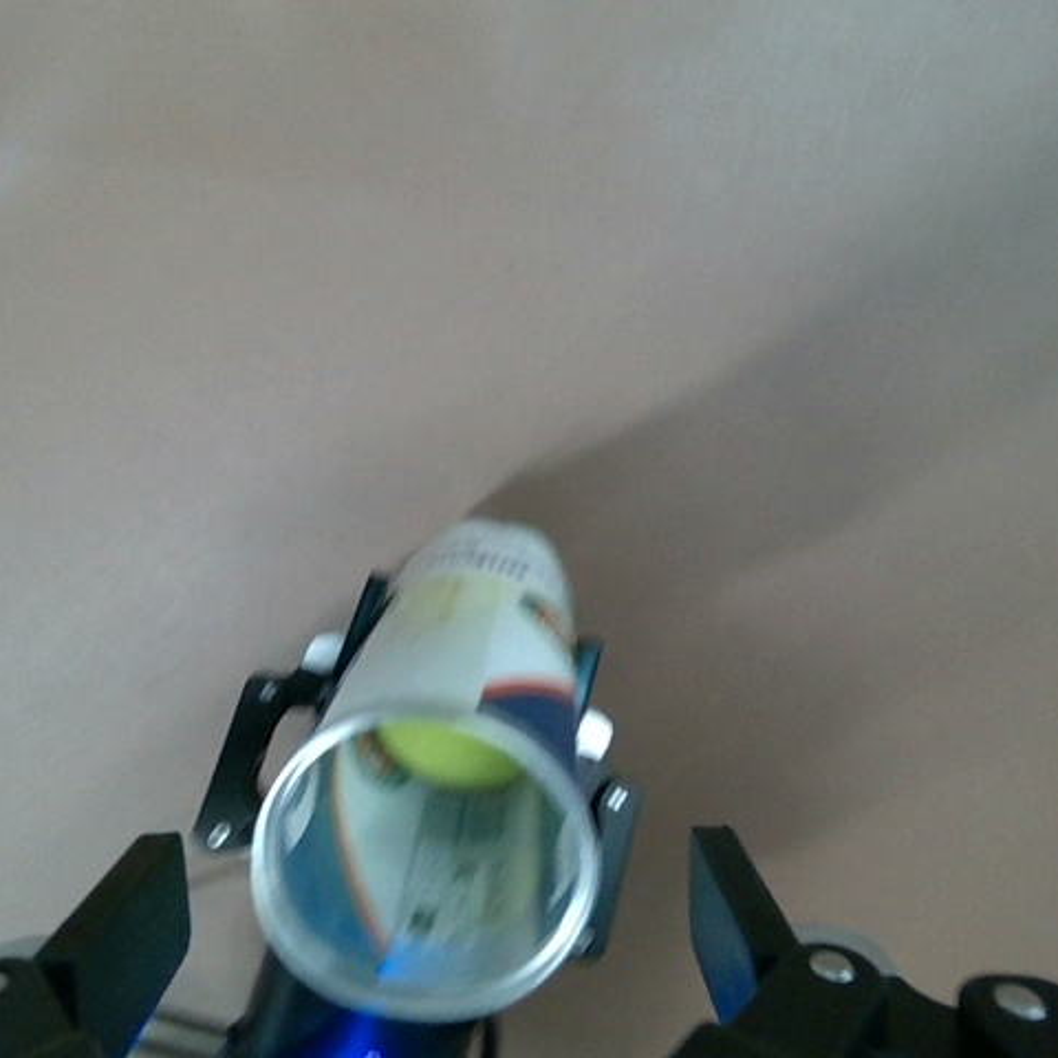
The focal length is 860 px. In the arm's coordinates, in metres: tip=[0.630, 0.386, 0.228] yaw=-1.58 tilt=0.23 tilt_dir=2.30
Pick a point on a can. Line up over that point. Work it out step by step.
Can: at (426, 847)
Spot straight below the gripper: (552, 531)
Gap right in the picture ≈ -0.013 m
Gap up in the picture ≈ -0.029 m
Picture right, in the arm's axes = (cos(yaw), sin(yaw)) = (cos(-1.58), sin(-1.58)) = (-0.009, -1.000)
Picture up, in the arm's axes = (-sin(yaw), cos(yaw)) = (1.000, -0.009)
Move = gap right × picture right + gap up × picture up = -0.013 × (-0.009, -1.000) + (-0.029) × (1.000, -0.009) = (-0.029, 0.013) m
Goal = tip + move = (0.630, 0.386) + (-0.029, 0.013) = (0.601, 0.399) m
Length of the move = √((-0.029)² + 0.013²) = 0.032 m
Lined up before moving (within 0.02 m)? 0.032 ≥ 0.02, so no
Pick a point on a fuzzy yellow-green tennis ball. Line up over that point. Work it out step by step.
Fuzzy yellow-green tennis ball: at (435, 750)
Spot straight below the gripper: (552, 531)
Gap right in the picture ≈ -0.013 m
Gap up in the picture ≈ -0.010 m
Picture right, in the arm's axes = (cos(yaw), sin(yaw)) = (cos(-1.58), sin(-1.58)) = (-0.009, -1.000)
Picture up, in the arm's axes = (-sin(yaw), cos(yaw)) = (1.000, -0.009)
Move = gap right × picture right + gap up × picture up = -0.013 × (-0.009, -1.000) + (-0.010) × (1.000, -0.009) = (-0.010, 0.013) m
Goal = tip + move = (0.630, 0.386) + (-0.010, 0.013) = (0.620, 0.399) m
Length of the move = √((-0.010)² + 0.013²) = 0.016 m
Lined up before moving (within 0.02 m)? 0.016 < 0.02, so yes
